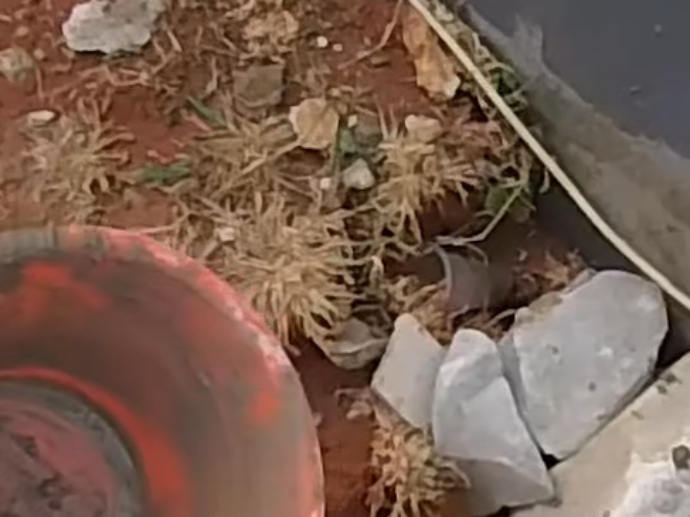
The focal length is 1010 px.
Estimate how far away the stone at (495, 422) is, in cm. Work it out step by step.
Opposite edges: (458, 330), (531, 505)
Real size ≈ 15.4 cm
Size in the image = √((531 - 458)² + (505 - 330)²) = 190 px
Depth = focal length × real size / size in the image = 1010 × 15.4 / 190 = 81.9 cm
